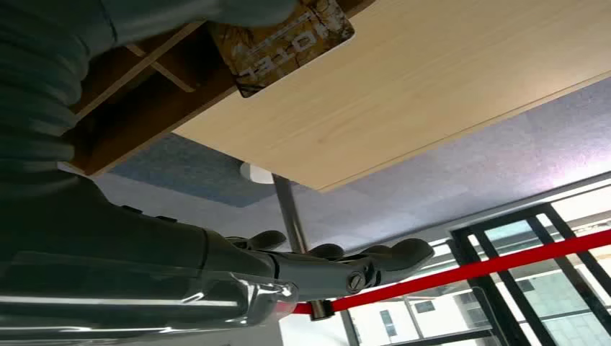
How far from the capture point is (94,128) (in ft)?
0.745
